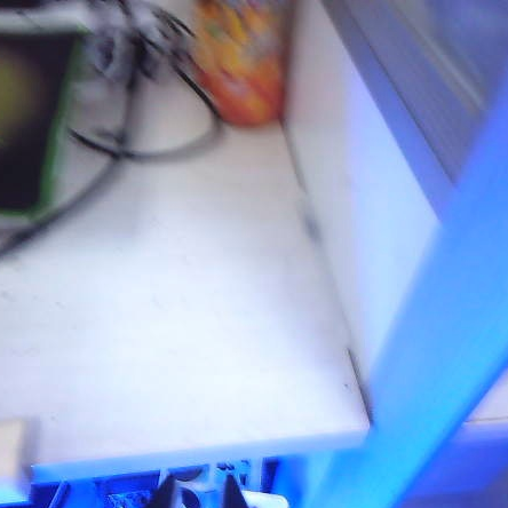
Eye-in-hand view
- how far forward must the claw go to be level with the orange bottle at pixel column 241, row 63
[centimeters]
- 40.9 centimeters from the fingertips.
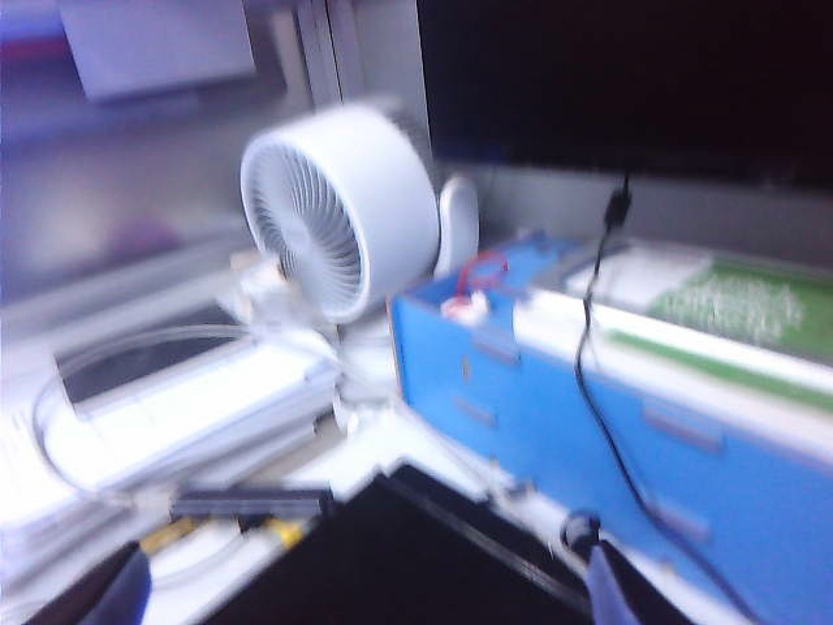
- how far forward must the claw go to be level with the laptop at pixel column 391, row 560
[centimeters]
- 15.8 centimeters from the fingertips.
